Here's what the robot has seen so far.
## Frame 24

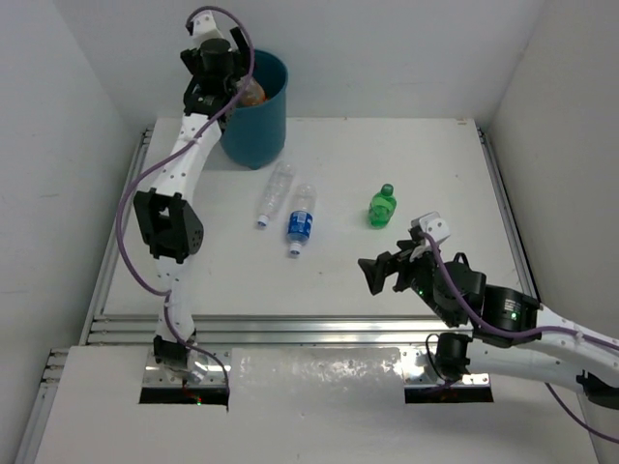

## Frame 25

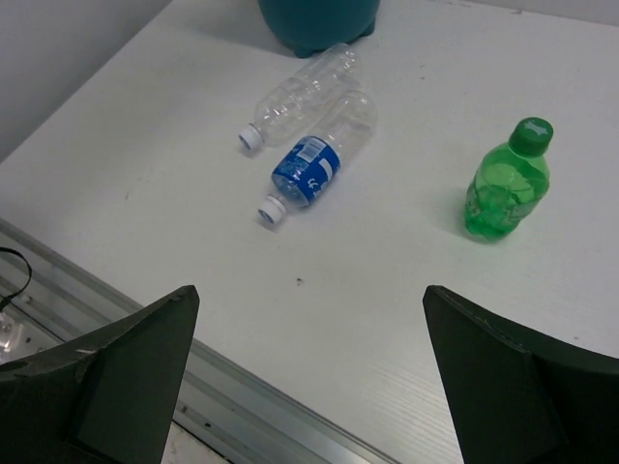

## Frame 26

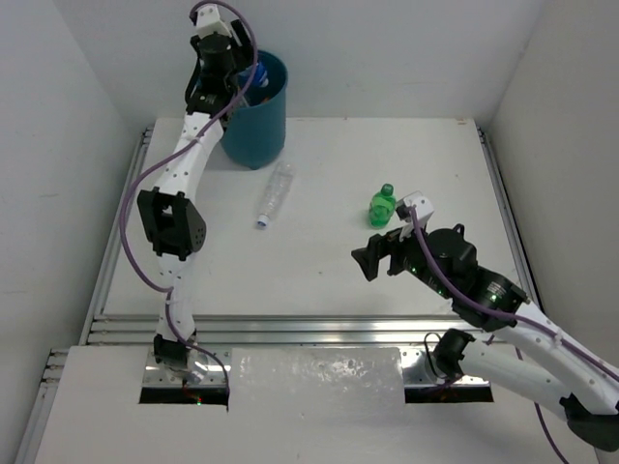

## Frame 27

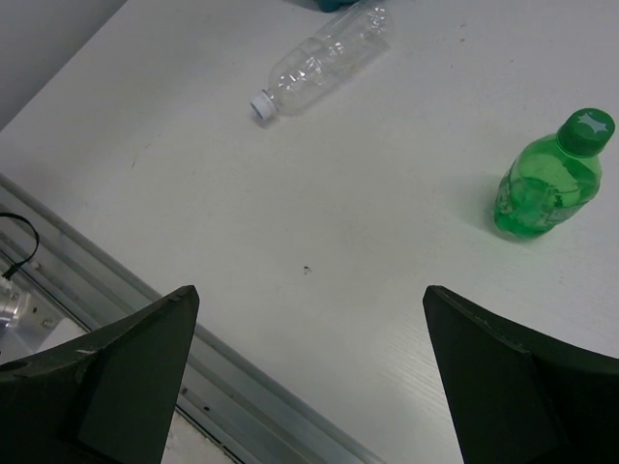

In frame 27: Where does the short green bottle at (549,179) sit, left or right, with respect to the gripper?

right

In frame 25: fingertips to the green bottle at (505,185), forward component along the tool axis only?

0.192 m

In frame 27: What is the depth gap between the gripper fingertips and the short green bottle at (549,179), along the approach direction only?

0.152 m

